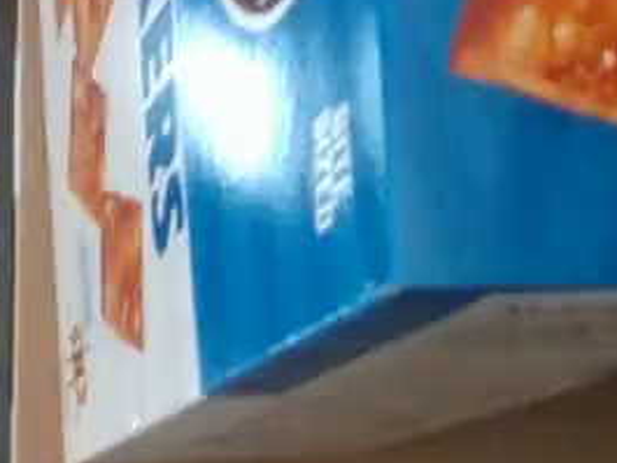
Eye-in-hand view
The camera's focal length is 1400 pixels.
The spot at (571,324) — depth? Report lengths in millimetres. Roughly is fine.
I'd estimate 158 mm.

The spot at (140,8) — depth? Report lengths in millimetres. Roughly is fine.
I'd estimate 239 mm.

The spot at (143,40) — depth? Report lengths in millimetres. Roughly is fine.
I'd estimate 239 mm.

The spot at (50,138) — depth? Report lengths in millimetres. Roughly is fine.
I'd estimate 336 mm.

